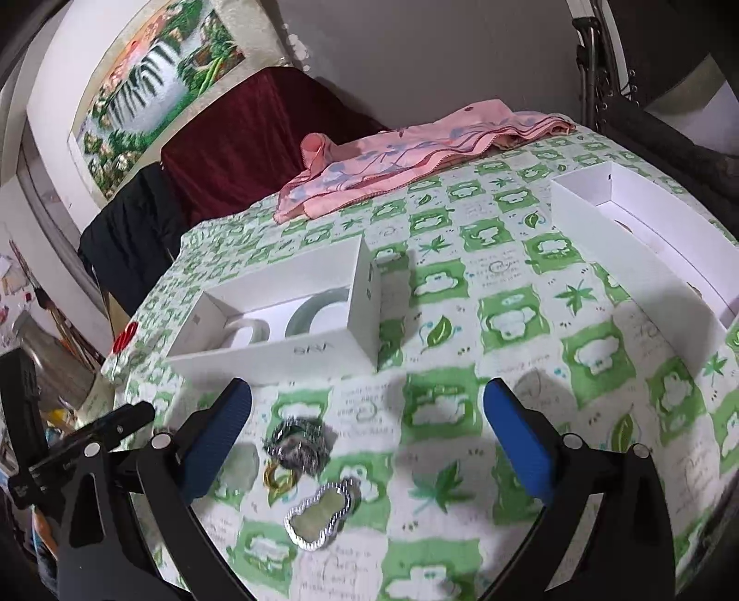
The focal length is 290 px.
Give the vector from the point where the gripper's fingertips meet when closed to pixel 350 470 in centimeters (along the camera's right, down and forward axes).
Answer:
(-1.0, 5.3, 0.4)

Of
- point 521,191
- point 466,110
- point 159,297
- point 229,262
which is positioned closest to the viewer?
point 521,191

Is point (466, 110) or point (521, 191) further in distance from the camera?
point (466, 110)

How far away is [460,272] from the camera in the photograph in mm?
207

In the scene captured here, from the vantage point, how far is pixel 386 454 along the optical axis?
134 mm

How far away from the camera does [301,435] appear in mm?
157

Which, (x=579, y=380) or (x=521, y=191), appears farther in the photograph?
(x=521, y=191)

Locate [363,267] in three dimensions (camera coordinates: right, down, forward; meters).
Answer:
(-0.002, -0.025, 0.199)

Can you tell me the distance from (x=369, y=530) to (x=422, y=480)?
3.8cm

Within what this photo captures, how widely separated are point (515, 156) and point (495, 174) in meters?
0.070

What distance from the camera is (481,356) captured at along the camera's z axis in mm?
152

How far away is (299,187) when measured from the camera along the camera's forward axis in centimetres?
49.6

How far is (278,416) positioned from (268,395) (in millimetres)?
23

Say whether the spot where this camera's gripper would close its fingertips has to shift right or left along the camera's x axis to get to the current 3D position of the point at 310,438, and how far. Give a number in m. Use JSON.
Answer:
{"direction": "left", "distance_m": 0.035}

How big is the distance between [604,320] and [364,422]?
159 millimetres

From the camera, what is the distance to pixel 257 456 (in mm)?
159

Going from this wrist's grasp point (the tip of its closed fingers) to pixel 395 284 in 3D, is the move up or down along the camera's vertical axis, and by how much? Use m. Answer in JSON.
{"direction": "up", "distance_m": 0.051}

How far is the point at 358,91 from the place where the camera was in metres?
0.592

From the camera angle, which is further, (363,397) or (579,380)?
(363,397)

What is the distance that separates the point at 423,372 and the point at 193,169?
744 millimetres

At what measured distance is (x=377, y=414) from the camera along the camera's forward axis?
0.501 ft

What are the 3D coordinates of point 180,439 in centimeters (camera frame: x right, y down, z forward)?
(-5.6, 4.1, 6.4)

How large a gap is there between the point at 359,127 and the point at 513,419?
29.33 inches

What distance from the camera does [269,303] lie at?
271mm

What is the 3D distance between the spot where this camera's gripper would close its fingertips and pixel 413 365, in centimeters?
4.6

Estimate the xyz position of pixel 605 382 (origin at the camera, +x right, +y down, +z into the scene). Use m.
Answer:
(0.126, 0.042, 0.106)

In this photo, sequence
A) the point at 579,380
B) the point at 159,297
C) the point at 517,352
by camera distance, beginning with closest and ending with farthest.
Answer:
the point at 579,380, the point at 517,352, the point at 159,297
